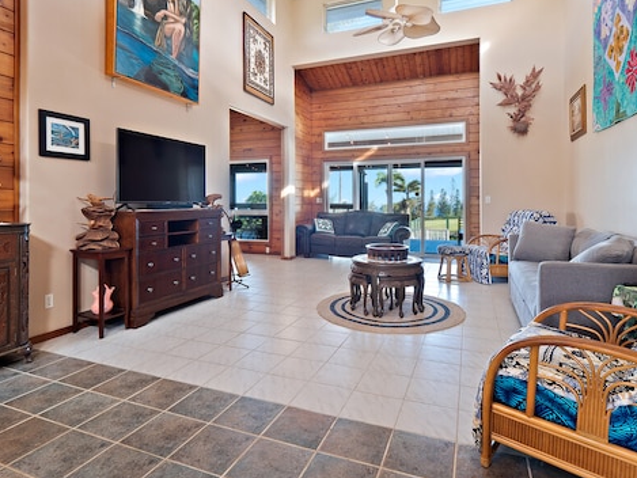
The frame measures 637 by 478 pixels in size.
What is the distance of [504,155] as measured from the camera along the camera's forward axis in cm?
601

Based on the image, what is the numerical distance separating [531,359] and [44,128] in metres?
3.79

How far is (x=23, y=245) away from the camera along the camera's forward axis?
108 inches

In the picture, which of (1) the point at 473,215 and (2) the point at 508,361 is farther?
(1) the point at 473,215

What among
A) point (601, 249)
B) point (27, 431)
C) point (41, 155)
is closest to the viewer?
point (27, 431)

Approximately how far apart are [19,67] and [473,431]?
402cm

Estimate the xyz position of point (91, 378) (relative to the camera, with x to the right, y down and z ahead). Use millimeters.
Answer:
(-1466, 899, 2569)

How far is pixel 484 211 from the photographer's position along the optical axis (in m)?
6.22

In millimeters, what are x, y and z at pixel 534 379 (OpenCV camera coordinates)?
(851, 548, 1437)

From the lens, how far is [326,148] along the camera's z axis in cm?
859

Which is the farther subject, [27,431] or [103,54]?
[103,54]

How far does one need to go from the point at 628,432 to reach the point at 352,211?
22.5 feet

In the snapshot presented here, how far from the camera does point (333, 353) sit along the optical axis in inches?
113

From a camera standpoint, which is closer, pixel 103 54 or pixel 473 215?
pixel 103 54

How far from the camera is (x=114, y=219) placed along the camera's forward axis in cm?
363

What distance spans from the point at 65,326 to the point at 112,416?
175 centimetres

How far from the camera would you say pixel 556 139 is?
5.66m

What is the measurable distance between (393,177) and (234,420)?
269 inches

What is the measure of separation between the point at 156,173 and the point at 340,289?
8.54 feet

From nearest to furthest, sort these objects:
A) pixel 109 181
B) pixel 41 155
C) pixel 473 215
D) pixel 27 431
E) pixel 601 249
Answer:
pixel 27 431 → pixel 601 249 → pixel 41 155 → pixel 109 181 → pixel 473 215

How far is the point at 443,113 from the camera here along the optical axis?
7.47 meters

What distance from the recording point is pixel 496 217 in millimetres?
6135

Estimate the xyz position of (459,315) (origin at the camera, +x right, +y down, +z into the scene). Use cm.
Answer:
(143, 76, 370)
